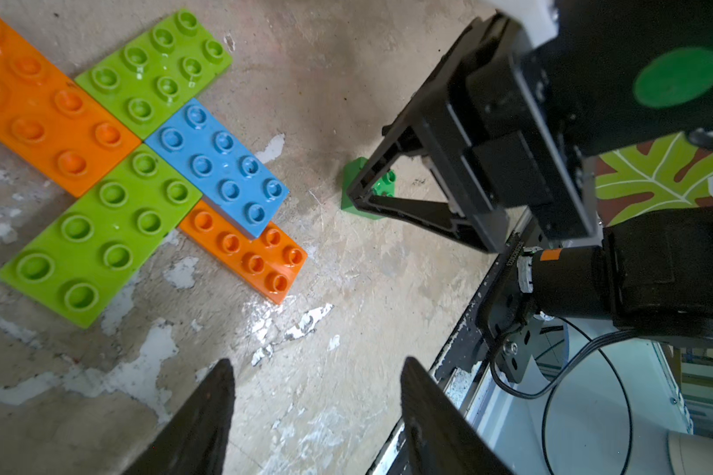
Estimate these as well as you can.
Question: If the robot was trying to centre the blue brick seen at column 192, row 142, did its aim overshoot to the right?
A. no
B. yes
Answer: B

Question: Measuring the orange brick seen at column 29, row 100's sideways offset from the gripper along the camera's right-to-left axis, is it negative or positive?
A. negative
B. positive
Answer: B

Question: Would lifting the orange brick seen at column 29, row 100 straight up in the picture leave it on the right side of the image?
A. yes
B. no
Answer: B

